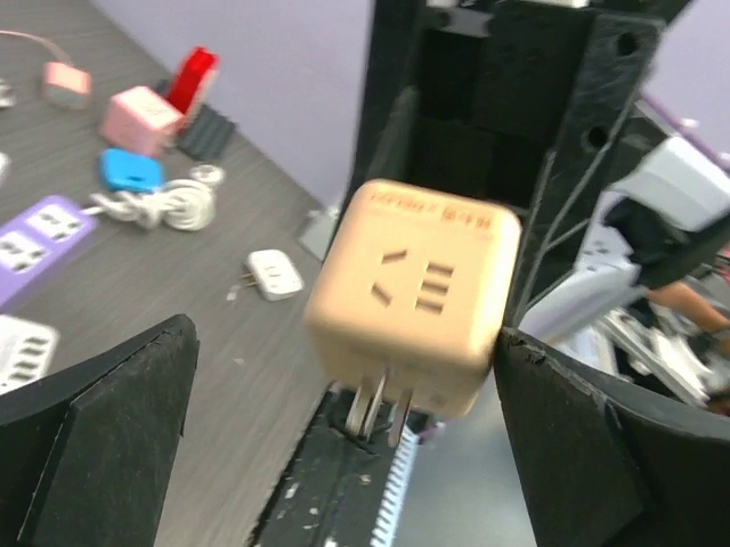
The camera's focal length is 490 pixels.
[request] Between pixel column 655, row 254 and pixel column 154, row 427, which is further from where the shot was taken? Answer in JSON.
[reply] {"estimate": "pixel column 655, row 254"}
[request] Find the depth of pixel column 342, row 309. I need it in inches. Round it. Answer in JSON.
[reply] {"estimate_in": 5}
[request] Depth comparison between pixel column 610, row 320 and pixel column 646, row 499: which is farther? Answer in JSON.
[reply] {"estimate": "pixel column 610, row 320"}
[request] Find the depth of pixel column 568, row 76. I need it in inches. Round it. Answer in JSON.
[reply] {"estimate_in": 8}
[request] Could you estimate how far pixel column 179, row 366 is from the camera? I need it in inches. Round it. Answer in JSON.
[reply] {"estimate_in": 5}
[request] Based on this photo, what's the distance between pixel column 568, row 76 and pixel column 342, row 309? I need it in inches. Round it. Answer in JSON.
[reply] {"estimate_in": 5}
